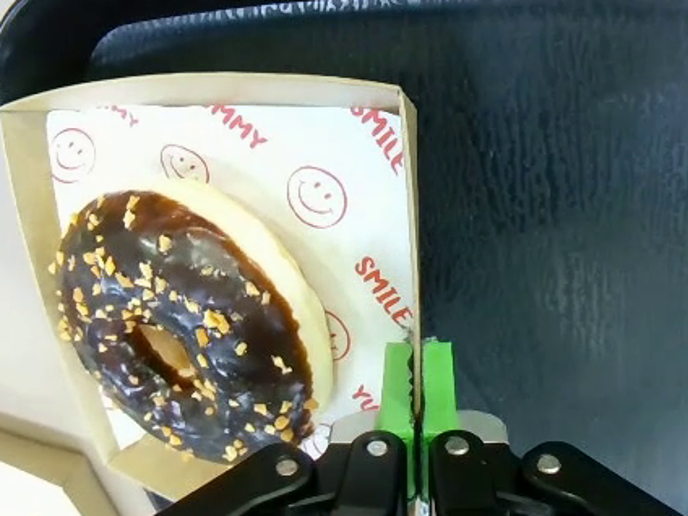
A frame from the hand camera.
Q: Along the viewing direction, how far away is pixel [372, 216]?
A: About 14.4 cm.
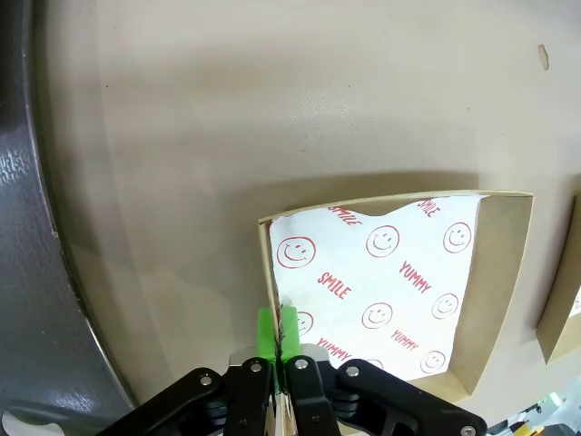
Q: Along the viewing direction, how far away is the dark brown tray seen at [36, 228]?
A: About 13.2 cm.
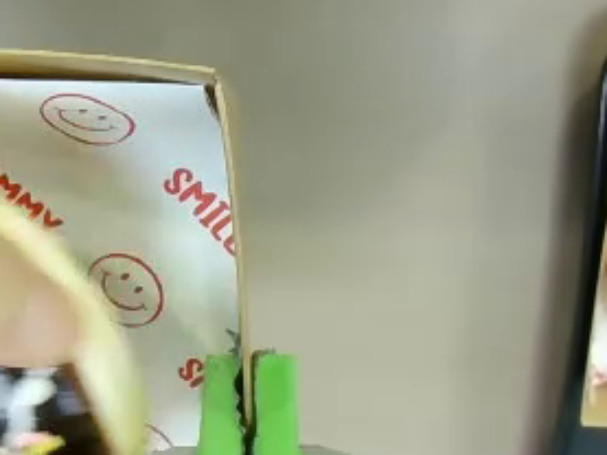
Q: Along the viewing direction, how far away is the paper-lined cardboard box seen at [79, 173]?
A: About 14.4 cm.
